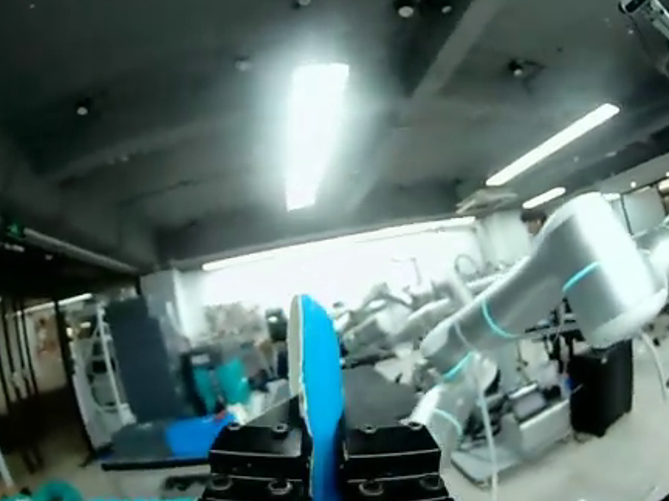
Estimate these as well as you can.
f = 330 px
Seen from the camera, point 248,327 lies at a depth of 4.51 m.
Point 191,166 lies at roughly 3.08 m from the camera.
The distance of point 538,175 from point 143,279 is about 6.42 m.
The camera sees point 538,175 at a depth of 4.50 m.
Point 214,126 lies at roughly 2.55 m from the camera.
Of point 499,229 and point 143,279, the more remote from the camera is point 499,229.
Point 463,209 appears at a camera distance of 4.94 m.
